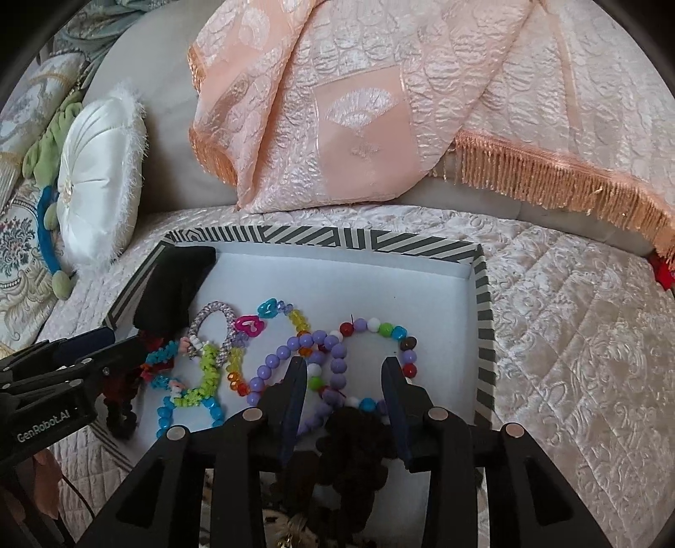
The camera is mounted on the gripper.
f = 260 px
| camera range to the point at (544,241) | 200 millimetres |
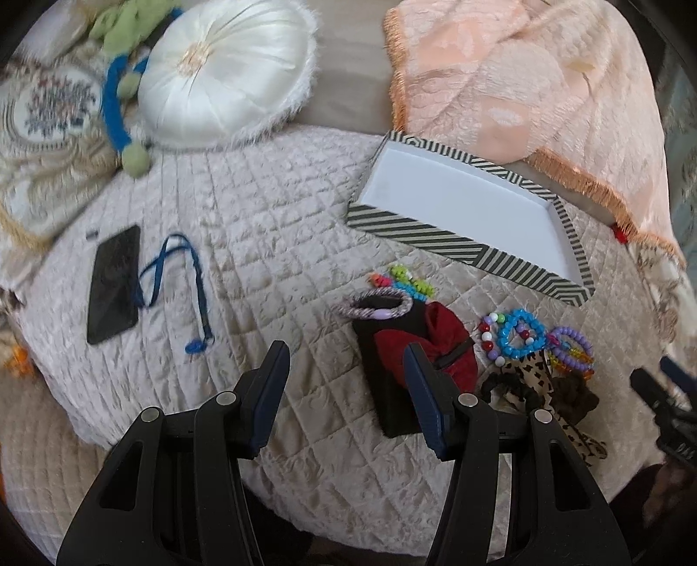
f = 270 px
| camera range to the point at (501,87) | 330 millimetres |
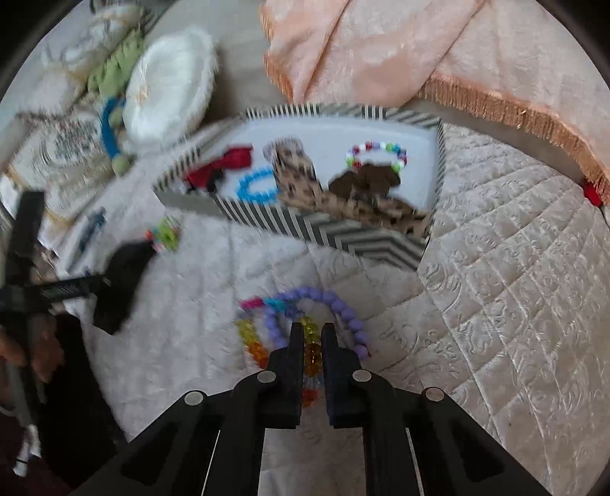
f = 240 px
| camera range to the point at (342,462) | 97 millimetres |
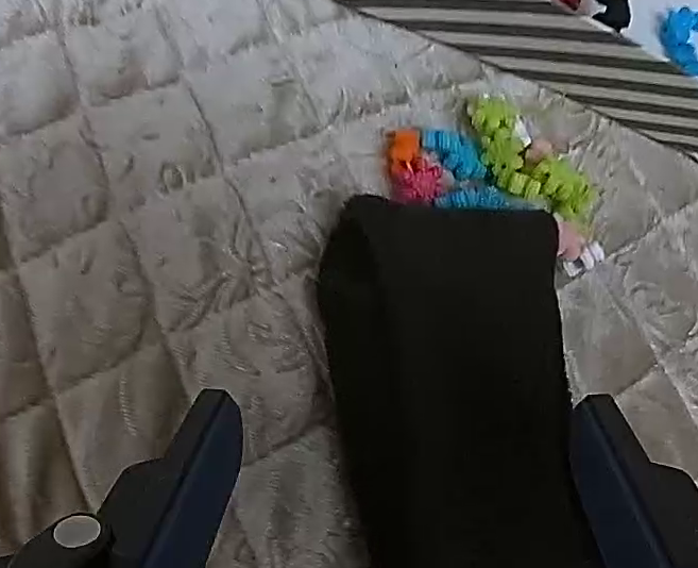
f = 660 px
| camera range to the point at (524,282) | 140 millimetres |
